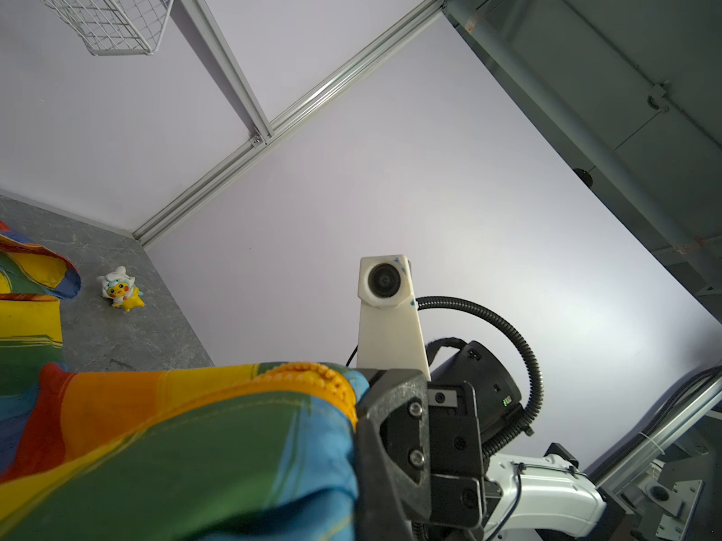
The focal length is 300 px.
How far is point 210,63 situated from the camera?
52.1 cm

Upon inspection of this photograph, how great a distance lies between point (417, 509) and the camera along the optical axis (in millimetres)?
130

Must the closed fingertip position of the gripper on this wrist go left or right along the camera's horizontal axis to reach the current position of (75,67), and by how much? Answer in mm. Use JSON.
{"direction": "left", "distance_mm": 391}

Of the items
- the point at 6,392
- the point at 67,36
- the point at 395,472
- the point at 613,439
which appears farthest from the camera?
the point at 613,439

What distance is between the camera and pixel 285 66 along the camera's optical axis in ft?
2.092

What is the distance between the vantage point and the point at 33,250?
33.7 centimetres

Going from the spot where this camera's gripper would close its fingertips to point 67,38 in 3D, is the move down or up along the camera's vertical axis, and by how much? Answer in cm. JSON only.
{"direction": "up", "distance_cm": 33.1}

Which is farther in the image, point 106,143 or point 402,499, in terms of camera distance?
point 106,143

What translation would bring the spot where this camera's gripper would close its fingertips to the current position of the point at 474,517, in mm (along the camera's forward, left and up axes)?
(55, -60, -60)

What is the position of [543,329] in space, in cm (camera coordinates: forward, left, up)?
(70.5, -40.5, -12.2)

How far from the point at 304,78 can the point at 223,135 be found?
226 mm

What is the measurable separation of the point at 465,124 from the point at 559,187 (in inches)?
10.33

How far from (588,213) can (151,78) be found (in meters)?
0.924

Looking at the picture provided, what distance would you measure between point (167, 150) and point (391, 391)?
0.680 m

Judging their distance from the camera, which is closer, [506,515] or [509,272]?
[506,515]

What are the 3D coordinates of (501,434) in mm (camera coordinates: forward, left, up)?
(261, -115, -127)

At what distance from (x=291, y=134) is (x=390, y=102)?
262 mm

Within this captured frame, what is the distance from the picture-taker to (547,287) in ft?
2.350

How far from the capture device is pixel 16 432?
9.45 inches

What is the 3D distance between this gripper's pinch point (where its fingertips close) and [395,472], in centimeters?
4.5

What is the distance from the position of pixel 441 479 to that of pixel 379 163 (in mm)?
692

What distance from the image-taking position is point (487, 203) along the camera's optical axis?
74.2cm

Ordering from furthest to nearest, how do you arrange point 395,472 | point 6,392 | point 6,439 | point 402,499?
point 6,392, point 6,439, point 395,472, point 402,499

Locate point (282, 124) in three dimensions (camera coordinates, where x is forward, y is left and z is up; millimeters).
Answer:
(743, 195, 339)

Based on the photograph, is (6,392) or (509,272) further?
(509,272)

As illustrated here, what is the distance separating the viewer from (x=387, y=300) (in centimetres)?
20.1

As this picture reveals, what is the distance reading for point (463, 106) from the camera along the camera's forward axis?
2.539 ft
